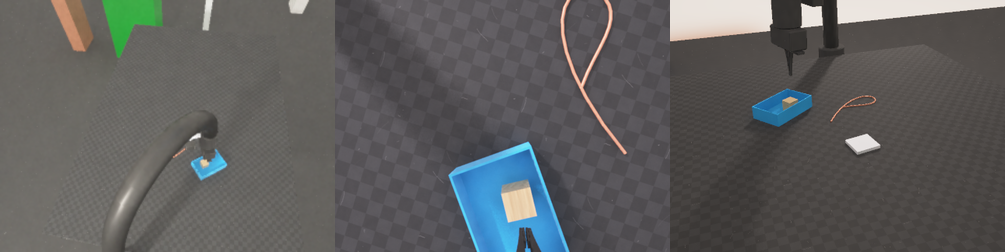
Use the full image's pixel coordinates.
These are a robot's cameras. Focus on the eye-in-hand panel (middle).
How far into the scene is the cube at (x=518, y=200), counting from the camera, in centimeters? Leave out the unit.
20.9
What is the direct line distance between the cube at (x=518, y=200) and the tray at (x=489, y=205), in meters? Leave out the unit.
0.042
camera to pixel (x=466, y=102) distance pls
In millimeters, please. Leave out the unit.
236
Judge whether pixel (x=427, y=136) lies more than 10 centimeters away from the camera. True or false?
true
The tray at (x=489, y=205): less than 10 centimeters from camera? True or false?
false
